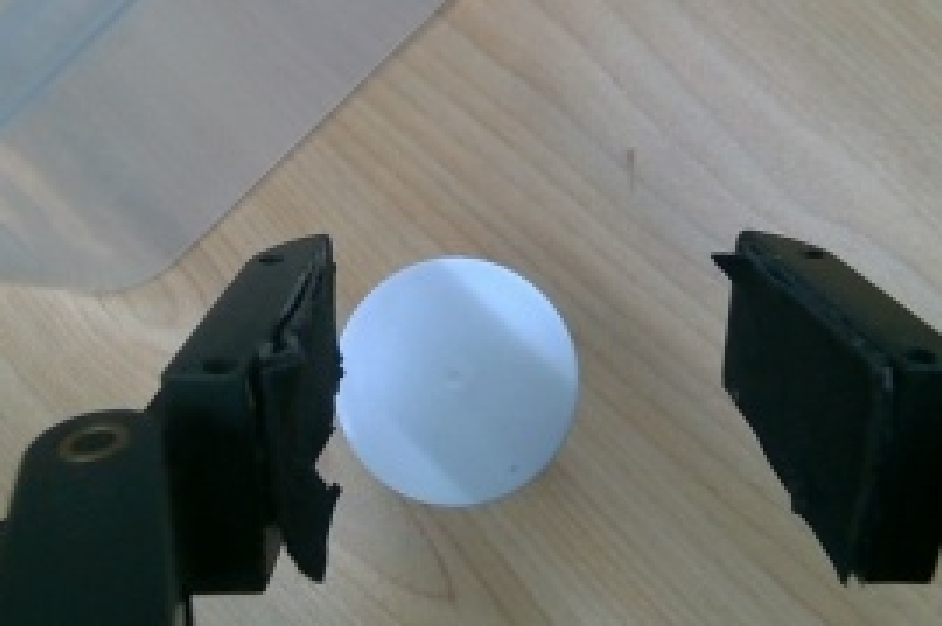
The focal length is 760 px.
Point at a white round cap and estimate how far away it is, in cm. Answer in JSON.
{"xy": [456, 379], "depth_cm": 12.5}
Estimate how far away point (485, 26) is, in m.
0.190
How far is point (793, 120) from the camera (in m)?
0.185
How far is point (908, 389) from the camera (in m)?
0.067
